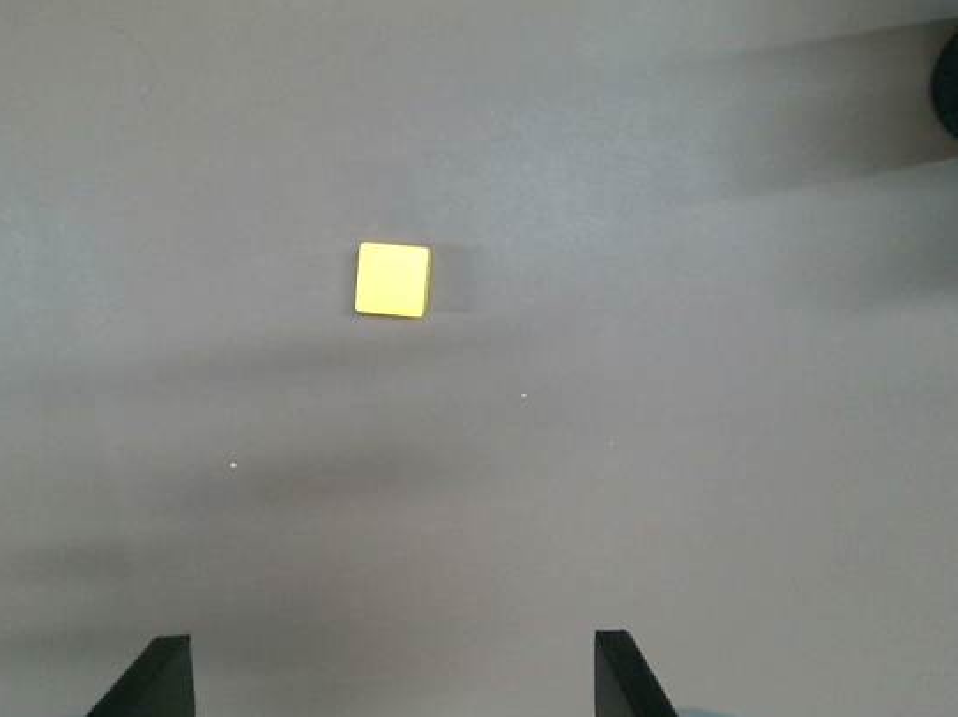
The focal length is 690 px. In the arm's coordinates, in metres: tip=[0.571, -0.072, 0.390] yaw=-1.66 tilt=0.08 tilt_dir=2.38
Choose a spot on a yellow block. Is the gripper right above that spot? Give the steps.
Yellow block: pixel (393, 271)
Where the gripper would land: (445, 383)
Offset right in the image ≈ -0.034 m
Offset up in the image ≈ 0.089 m
Image right, in the arm's axes = (cos(yaw), sin(yaw)) = (cos(-1.66), sin(-1.66)) = (-0.089, -0.996)
Image up, in the arm's axes = (-sin(yaw), cos(yaw)) = (0.996, -0.089)
Move = offset right · image right + offset up · image up = -0.034 · (-0.089, -0.996) + 0.089 · (0.996, -0.089) = (0.092, 0.026) m
Target = tip + move = (0.571, -0.072) + (0.092, 0.026) = (0.663, -0.046) m
Distance to move = √(0.092² + 0.026²) = 0.096 m
Lined up (within 0.02 m)? 0.096 ≥ 0.02, so no
